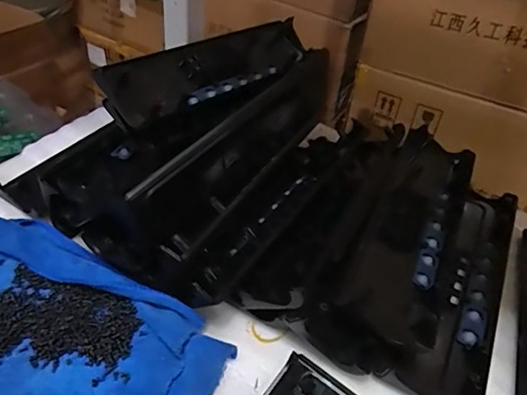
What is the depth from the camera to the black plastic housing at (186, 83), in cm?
44.3
